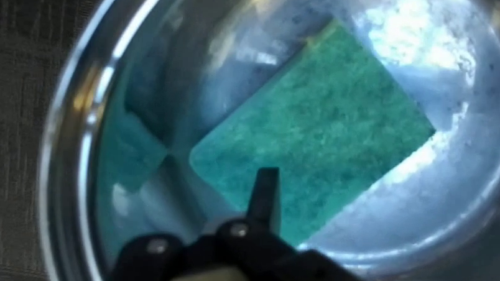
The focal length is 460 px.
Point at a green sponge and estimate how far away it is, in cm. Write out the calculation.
Position in the image: (329, 124)
Edge pixels: (261, 88), (358, 195)
Size in pixels = sqrt((358 - 261)^2 + (195 - 88)^2) = 144 px
Real size: about 6.3 cm
Distance from the camera = focal length * real size / size in pixels = 460 * 6.3 / 144 = 20.1 cm
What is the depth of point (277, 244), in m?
0.108
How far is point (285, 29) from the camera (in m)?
0.187
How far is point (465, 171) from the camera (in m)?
0.214
